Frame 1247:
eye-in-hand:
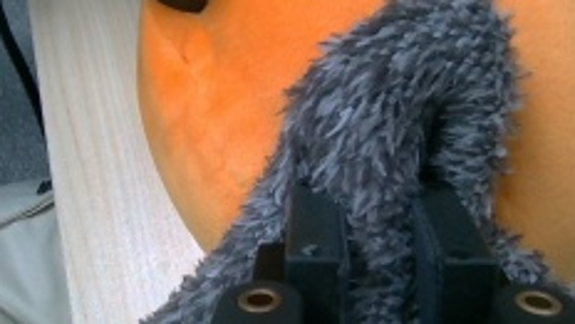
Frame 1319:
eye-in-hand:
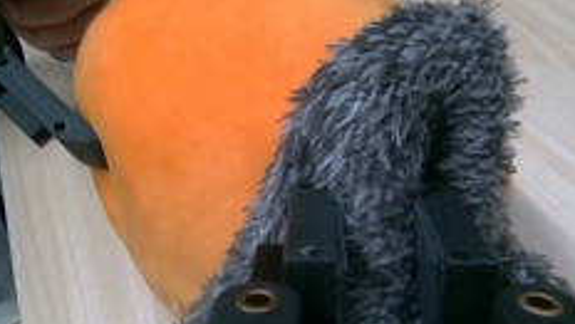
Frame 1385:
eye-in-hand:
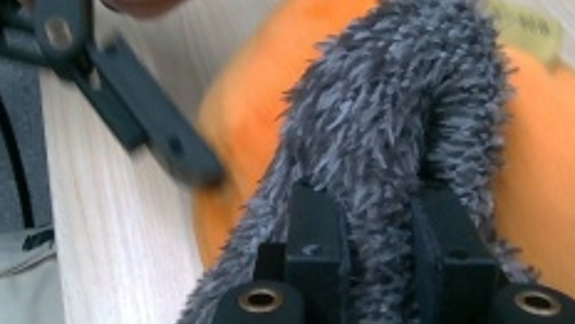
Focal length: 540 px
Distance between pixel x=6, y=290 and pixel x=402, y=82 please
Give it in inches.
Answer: Around 12.4 in.
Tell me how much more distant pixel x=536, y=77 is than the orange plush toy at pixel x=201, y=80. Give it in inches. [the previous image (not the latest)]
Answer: Looks like 3.7 in.
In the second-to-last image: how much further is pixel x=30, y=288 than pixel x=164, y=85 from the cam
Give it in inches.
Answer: My estimate is 3.6 in.
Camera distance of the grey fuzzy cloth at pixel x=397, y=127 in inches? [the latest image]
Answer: Its depth is about 3.5 in.
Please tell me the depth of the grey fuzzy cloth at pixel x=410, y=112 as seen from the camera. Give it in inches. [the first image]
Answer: 3.5 in or so.
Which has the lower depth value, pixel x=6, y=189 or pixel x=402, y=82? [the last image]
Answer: Pixel x=402, y=82 sits closer.
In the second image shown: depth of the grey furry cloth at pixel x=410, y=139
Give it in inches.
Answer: That's 3.6 in.
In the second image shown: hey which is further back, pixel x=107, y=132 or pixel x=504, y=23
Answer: My answer is pixel x=504, y=23.
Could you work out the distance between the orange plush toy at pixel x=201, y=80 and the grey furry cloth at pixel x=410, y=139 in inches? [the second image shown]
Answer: I get 2.7 in.
